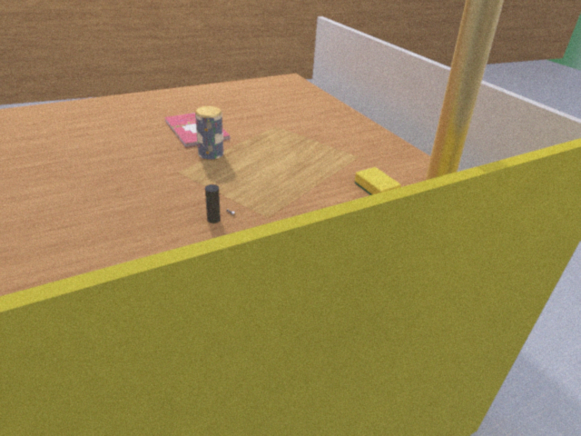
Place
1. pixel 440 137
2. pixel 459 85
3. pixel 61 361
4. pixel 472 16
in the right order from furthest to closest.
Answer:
pixel 440 137 → pixel 459 85 → pixel 472 16 → pixel 61 361

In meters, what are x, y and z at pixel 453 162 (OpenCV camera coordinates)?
(0.252, -0.086, 0.688)

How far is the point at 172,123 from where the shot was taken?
1.281 metres

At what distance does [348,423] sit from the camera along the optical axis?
0.847 meters

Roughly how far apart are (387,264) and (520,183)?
0.828ft

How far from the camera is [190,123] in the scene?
1.292 metres

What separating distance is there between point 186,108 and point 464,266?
1.011 meters

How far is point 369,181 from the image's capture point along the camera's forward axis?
1.034 m

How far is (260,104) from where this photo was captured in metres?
1.470

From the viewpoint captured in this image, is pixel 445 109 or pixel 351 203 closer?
pixel 351 203

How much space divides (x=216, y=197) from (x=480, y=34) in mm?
539

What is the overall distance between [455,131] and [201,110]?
648 mm

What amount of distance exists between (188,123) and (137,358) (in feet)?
3.039

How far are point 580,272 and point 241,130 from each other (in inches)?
65.37

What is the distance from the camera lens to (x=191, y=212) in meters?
0.950

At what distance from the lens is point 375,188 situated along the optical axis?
3.339 feet

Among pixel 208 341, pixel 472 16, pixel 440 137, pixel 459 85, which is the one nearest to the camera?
pixel 208 341

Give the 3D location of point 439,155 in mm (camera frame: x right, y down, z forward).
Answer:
(231, -96, 689)

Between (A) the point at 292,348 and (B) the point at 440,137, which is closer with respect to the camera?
(A) the point at 292,348

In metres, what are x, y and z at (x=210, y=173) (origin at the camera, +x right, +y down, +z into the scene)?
(-0.196, -0.107, 1.084)

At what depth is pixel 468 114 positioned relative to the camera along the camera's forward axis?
64.9cm

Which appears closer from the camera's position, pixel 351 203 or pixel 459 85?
pixel 351 203

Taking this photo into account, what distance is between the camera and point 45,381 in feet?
1.429
